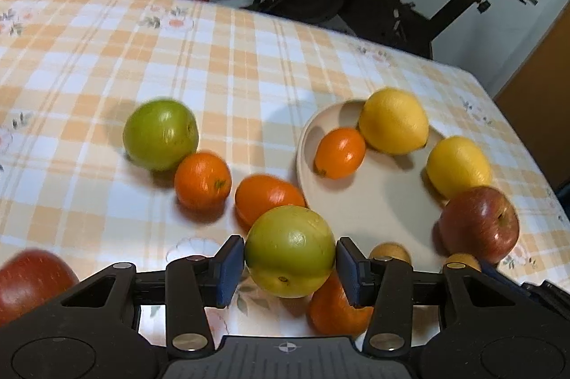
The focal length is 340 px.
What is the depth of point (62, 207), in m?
0.17
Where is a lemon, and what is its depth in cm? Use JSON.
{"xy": [393, 125], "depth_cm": 25.8}
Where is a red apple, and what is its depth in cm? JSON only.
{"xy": [480, 221], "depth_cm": 20.3}
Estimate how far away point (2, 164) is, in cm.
16.4
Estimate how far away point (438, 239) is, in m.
0.25
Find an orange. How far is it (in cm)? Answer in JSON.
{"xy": [201, 181], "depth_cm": 18.4}
